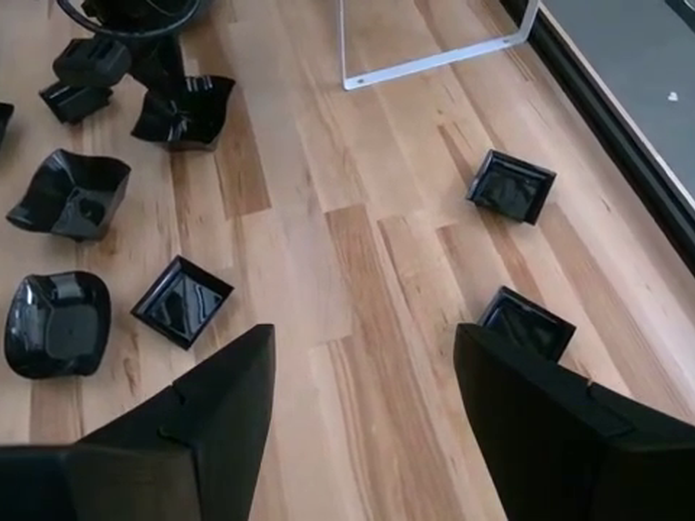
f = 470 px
> farther from camera: the spot at <107, 26> than the spot at <656, 55>?
No.
> i need the depth for the spot at <259, 58>
Answer in millimetres. Digits only.
529
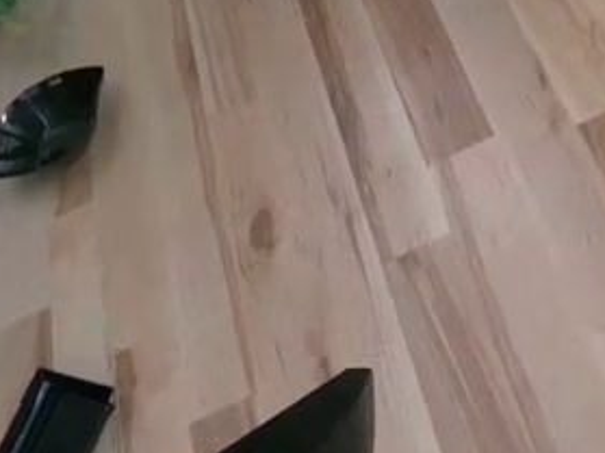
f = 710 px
> farther from camera: the spot at <209, 118> than the spot at <478, 165>?
Yes.
> i need the depth for the spot at <142, 267>
Answer in millimetres. Digits only.
482
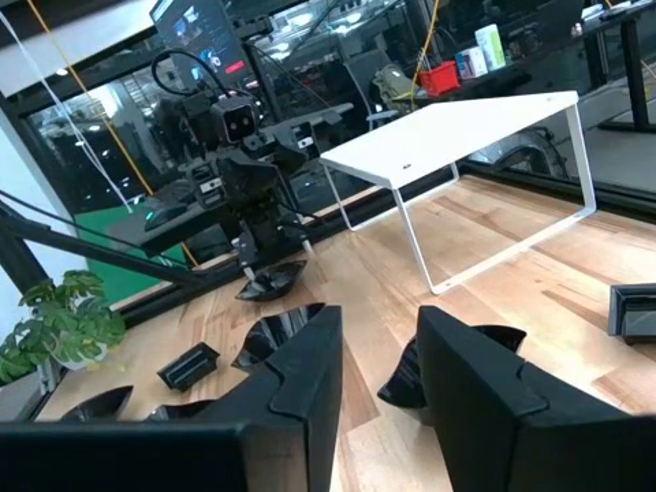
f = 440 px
> farther from camera: the spot at <377, 431> than the spot at <145, 47>?
No.
> i need the depth for the spot at <235, 334>
Answer in millimetres. Digits only.
570
